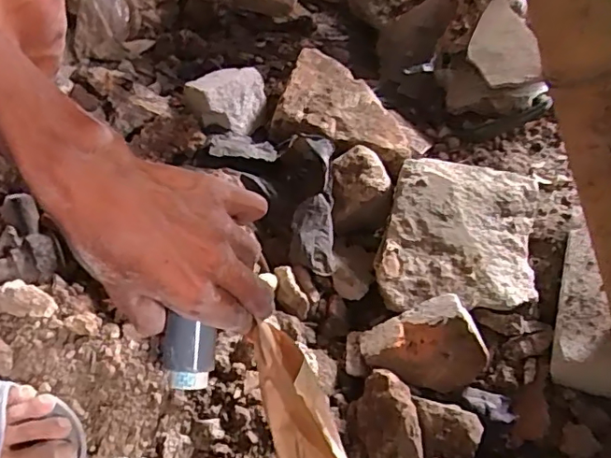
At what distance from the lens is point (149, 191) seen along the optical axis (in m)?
0.30

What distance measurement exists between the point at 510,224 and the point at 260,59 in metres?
0.42

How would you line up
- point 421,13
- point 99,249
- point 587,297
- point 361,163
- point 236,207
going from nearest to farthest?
point 99,249
point 236,207
point 587,297
point 361,163
point 421,13

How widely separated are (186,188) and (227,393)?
0.790ft

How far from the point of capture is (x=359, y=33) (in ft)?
2.79

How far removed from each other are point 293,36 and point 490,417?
57.9 cm

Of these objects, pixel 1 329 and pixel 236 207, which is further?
pixel 1 329

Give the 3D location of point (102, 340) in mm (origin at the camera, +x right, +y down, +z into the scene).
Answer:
(-188, 103, 501)

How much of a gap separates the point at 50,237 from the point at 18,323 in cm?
8.6

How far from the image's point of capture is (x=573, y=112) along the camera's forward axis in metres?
0.36

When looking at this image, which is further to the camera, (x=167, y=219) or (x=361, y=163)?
(x=361, y=163)

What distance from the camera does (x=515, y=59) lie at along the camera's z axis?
74.4 centimetres

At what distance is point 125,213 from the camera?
0.29 meters

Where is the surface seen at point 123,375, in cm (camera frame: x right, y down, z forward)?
(-16.5, 13.3, 49.1)

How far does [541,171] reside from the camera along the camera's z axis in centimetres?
72.3

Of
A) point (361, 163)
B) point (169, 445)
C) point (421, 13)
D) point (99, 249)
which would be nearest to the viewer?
point (99, 249)

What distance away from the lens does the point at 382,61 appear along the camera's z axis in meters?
0.83

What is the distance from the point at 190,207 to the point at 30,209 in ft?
0.97

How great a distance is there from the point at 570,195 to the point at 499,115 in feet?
0.48

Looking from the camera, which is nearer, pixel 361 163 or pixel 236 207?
pixel 236 207

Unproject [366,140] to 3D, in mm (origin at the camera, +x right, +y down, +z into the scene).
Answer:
(74, -106, 651)

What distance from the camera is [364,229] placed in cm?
63.3

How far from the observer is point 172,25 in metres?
0.82
